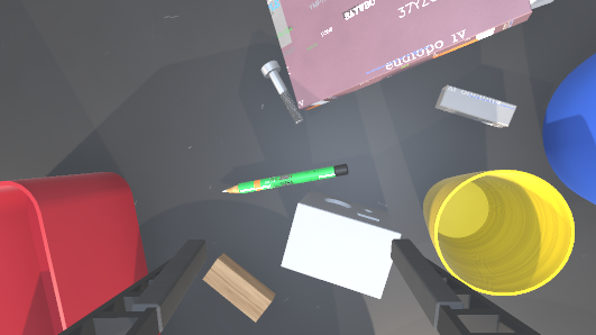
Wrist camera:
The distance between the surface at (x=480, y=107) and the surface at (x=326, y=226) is 5.7 in.
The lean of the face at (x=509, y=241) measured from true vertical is 9 degrees.
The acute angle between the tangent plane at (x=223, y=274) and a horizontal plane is 0 degrees.
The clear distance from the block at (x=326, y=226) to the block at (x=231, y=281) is 2.1 in.
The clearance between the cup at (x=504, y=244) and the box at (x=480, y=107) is 1.6 in.
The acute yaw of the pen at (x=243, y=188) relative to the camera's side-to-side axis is 11 degrees.
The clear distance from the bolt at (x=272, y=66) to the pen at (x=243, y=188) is 1.6 in.
